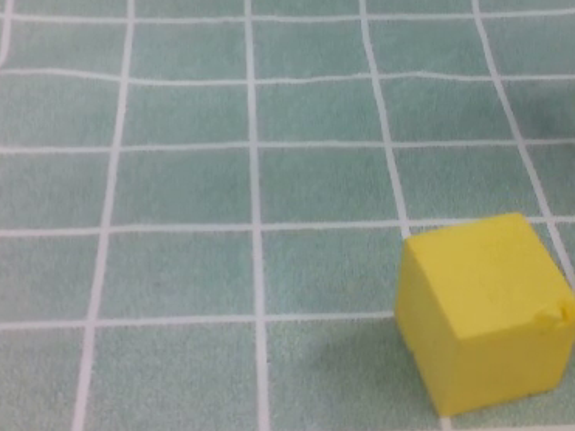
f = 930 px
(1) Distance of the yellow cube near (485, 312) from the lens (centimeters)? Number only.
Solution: 22.7
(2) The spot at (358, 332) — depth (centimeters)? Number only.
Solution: 26.9
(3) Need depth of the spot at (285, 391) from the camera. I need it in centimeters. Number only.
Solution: 25.4
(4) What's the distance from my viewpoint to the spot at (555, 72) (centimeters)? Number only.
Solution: 36.1
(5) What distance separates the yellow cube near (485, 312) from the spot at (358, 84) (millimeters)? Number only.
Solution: 148
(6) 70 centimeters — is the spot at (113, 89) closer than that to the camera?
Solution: yes
